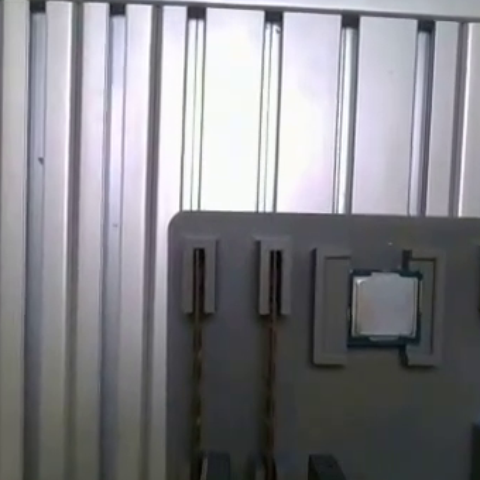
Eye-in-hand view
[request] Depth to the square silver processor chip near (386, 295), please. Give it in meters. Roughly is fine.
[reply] About 0.27 meters.
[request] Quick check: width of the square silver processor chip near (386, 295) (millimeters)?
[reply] About 33 millimeters.
